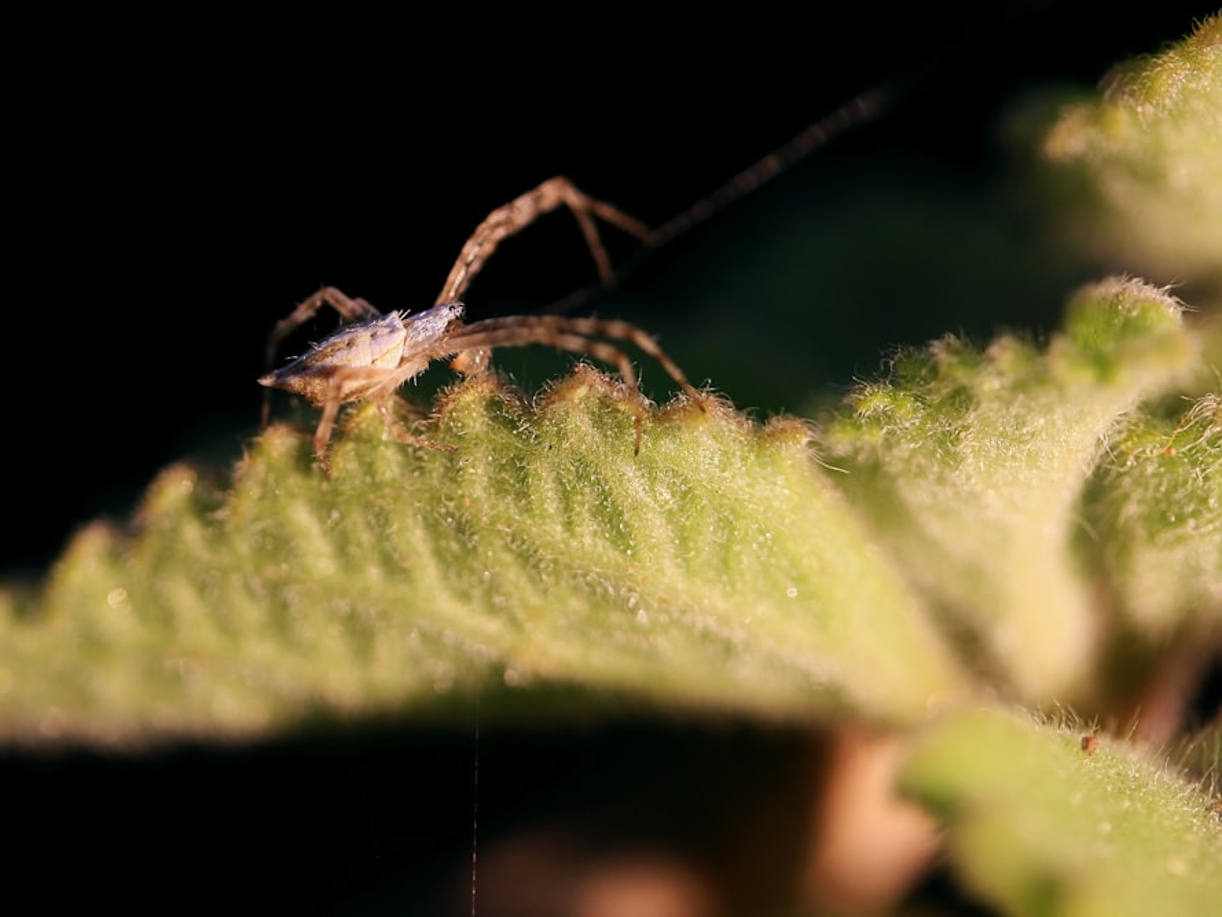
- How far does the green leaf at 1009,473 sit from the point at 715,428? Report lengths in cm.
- 1.0 centimeters.
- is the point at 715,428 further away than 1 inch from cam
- Yes.
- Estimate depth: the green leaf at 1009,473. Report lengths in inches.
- 2.4 inches.
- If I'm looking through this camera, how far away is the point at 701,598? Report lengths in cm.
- 6.1 centimeters.
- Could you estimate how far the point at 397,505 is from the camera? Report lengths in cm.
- 6.2 centimeters.
